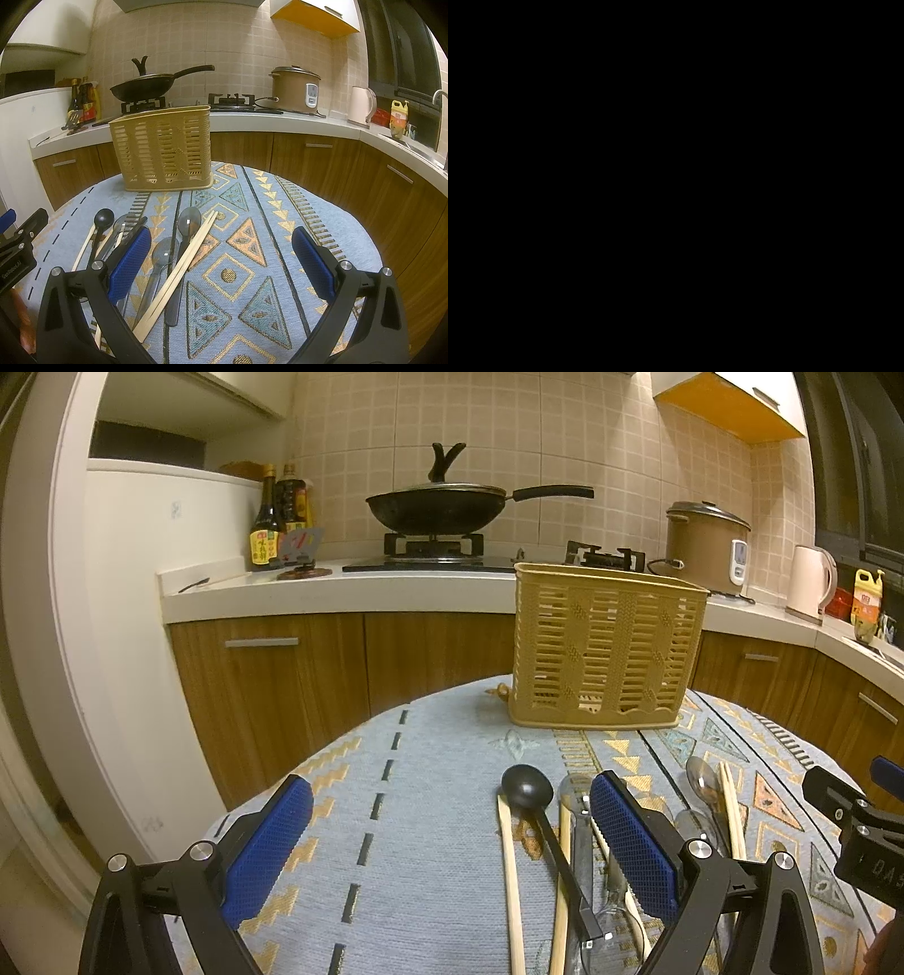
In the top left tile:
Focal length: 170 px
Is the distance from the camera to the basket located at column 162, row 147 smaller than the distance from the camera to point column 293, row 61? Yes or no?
Yes.
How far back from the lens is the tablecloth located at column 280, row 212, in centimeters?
25.7 centimeters.
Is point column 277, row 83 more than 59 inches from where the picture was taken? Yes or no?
No.
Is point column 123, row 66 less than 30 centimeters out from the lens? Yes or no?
No.
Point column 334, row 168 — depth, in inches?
25.6 inches.
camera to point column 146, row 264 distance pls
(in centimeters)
17.6 centimeters.
